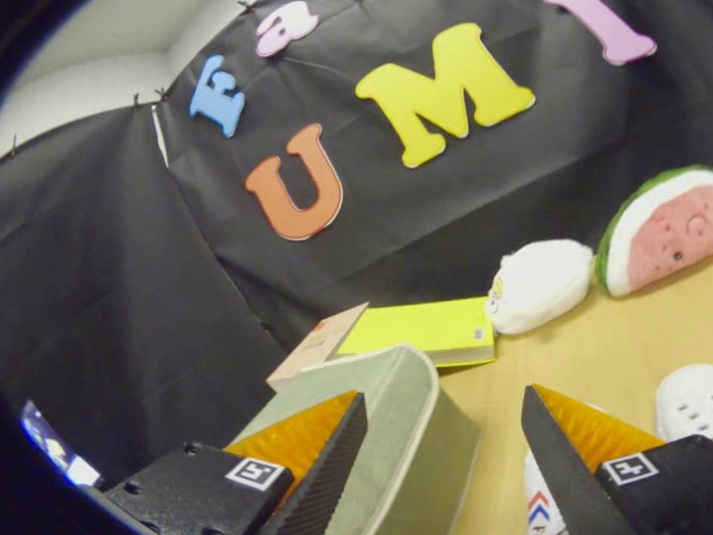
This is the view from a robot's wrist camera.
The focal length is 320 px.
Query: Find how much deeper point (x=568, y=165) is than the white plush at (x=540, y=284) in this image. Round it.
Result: 17 centimetres
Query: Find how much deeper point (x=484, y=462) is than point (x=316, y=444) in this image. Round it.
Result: 14 centimetres
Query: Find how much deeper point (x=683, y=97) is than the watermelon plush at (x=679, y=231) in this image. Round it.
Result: 7 centimetres
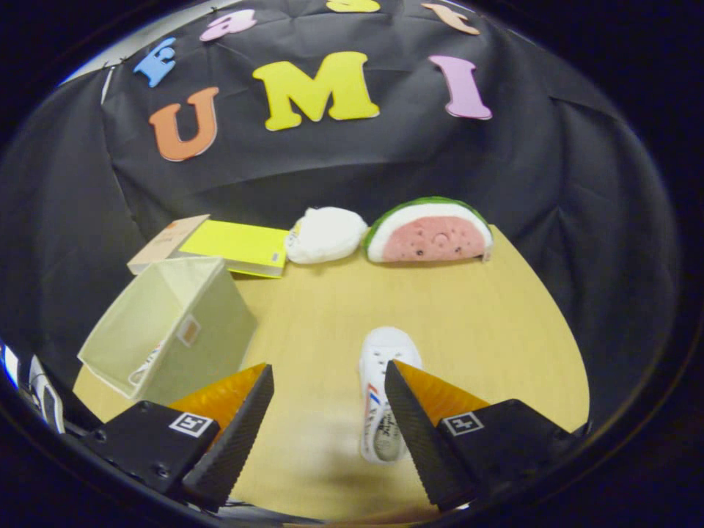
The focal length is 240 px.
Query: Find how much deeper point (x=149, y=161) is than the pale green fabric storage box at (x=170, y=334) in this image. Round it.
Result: 38 centimetres
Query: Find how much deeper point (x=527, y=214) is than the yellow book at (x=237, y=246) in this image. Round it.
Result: 22 centimetres
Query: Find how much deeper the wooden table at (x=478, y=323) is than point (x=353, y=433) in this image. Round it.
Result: 15 centimetres
